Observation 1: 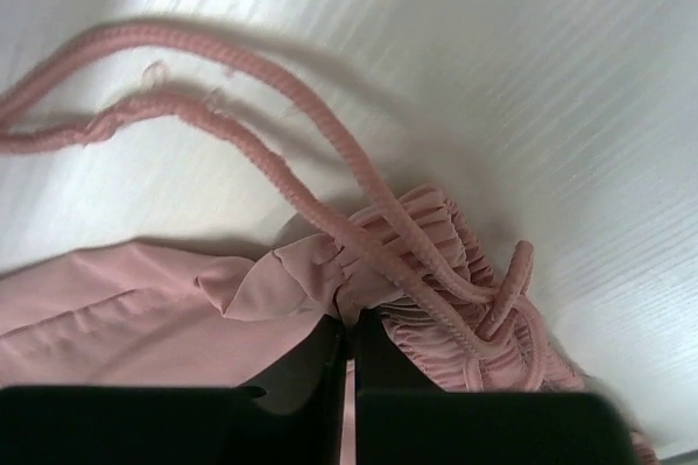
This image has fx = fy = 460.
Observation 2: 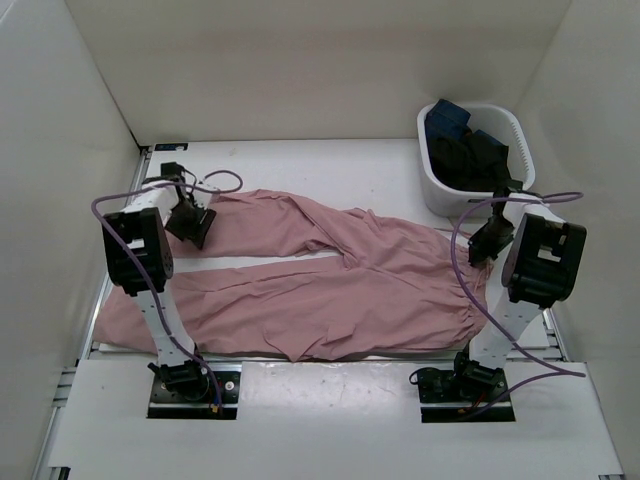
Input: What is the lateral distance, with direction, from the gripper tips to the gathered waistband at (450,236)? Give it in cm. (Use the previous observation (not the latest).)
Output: right 2.7 centimeters
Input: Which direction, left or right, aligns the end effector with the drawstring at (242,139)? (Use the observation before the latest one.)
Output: left
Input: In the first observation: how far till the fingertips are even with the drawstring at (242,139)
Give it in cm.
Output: 0.8 centimeters
